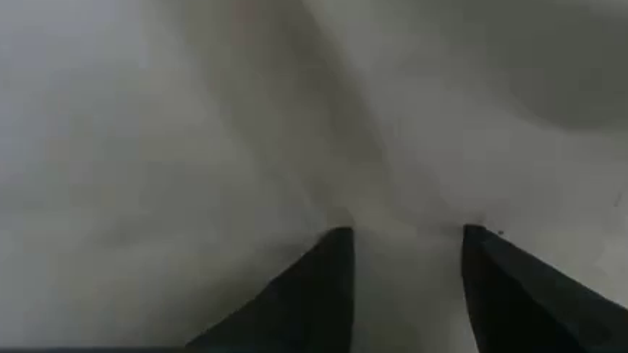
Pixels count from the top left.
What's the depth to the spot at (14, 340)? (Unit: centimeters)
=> Maybe 11.6 centimeters.
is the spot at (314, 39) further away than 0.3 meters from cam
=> no
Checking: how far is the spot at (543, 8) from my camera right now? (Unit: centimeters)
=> It's roughly 10.6 centimeters from the lens.
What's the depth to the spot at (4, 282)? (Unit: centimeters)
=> Its depth is about 11.4 centimeters.
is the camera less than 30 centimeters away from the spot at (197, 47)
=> yes
